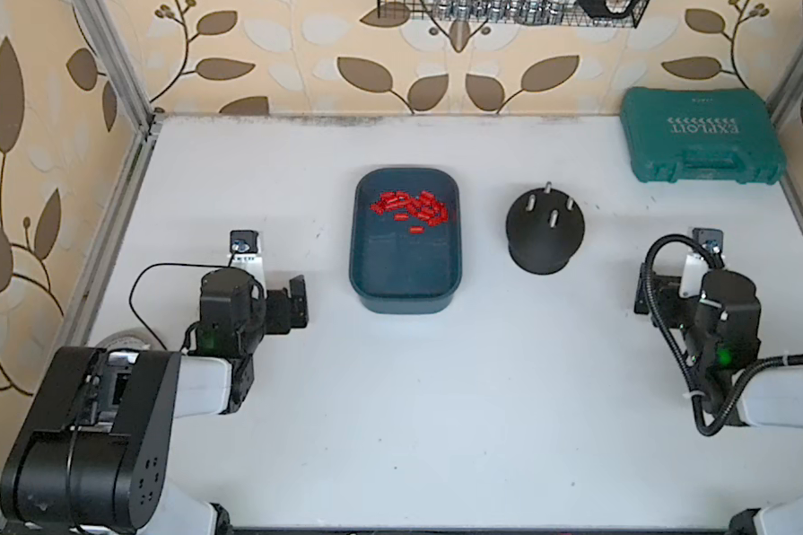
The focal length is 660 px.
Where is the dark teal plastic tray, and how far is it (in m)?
(387, 269), 1.137 m
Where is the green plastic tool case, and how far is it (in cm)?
(720, 134), 113.7 cm
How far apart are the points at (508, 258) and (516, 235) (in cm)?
5.5
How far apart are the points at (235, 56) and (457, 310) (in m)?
0.590
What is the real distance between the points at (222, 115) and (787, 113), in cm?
105.5
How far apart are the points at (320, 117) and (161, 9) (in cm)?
32.6
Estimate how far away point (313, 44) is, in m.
1.140
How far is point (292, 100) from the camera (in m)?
1.236
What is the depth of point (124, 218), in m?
1.107
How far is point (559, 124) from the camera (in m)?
1.221
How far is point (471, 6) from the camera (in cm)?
89.5
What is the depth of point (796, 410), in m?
0.596
